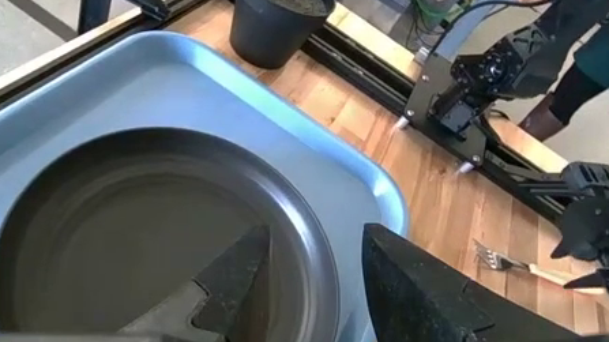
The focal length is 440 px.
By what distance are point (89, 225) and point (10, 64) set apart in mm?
1437

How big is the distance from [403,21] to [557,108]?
99.8 cm

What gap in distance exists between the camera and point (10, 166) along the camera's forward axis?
0.338 meters

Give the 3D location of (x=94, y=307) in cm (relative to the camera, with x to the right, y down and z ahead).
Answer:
(-14.8, 9.6, 30.2)

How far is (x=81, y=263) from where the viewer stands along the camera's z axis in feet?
1.036

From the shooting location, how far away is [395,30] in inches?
96.58

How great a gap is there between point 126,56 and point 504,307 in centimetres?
45.7

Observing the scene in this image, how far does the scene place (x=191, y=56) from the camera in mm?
497

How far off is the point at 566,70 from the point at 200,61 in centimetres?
190.0

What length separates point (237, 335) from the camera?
0.062 m

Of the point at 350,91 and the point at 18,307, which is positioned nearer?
the point at 18,307

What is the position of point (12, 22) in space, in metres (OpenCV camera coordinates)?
(-1.073, -0.546, 1.551)

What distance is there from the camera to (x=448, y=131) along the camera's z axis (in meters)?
0.623

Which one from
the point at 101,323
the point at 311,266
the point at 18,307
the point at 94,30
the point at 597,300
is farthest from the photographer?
the point at 597,300

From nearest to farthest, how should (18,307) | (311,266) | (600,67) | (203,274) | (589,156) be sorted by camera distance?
(203,274) < (18,307) < (311,266) < (600,67) < (589,156)

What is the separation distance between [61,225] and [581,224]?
447 mm

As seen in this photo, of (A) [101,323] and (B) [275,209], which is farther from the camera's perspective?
(B) [275,209]

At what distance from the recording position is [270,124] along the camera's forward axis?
50.4 centimetres

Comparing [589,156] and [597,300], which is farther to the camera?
[589,156]

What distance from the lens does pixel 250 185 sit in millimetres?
414

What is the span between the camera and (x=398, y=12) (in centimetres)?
261.6

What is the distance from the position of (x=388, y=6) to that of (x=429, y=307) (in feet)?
9.083

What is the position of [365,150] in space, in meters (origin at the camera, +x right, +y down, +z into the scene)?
(0.075, -0.025, 0.554)
